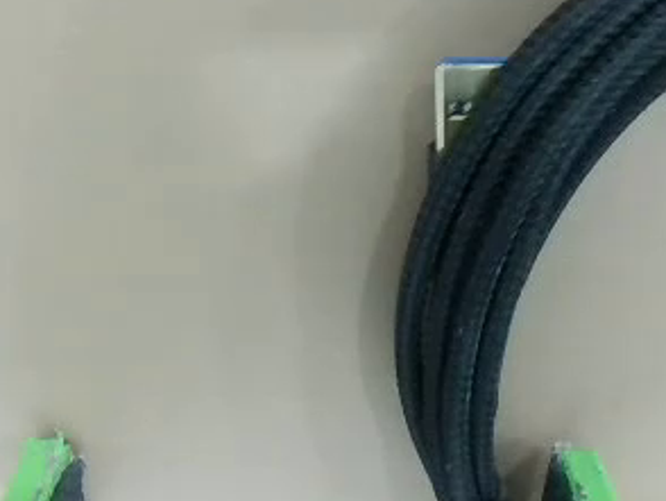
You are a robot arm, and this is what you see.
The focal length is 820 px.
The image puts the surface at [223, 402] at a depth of 14 centimeters.
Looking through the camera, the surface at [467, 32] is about 11 centimeters away.
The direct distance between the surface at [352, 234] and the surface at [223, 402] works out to 4 centimeters.
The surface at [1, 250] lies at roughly 12 centimeters from the camera.
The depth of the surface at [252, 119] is 12 centimeters.
